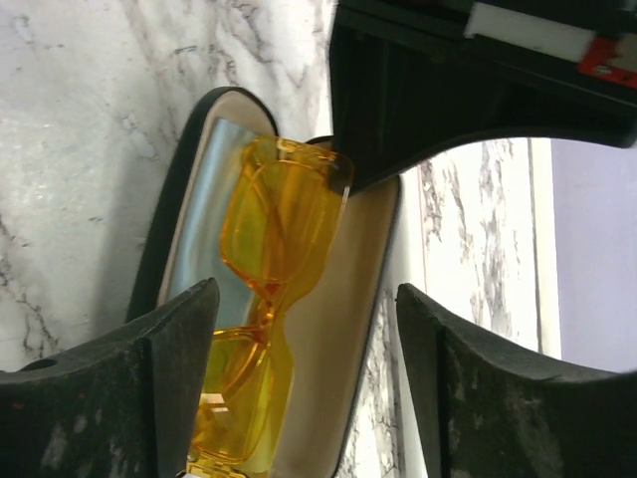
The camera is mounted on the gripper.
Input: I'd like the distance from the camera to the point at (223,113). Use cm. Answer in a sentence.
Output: The point at (223,113) sits about 15.0 centimetres away.
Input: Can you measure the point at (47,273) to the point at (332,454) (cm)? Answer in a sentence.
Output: It comes to 13.6 centimetres.
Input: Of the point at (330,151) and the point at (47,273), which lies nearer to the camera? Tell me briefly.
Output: The point at (47,273), by the look of it.
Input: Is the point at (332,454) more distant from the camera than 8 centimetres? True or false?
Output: true
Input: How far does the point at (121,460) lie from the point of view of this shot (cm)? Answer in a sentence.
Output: The depth is 8.0 centimetres.
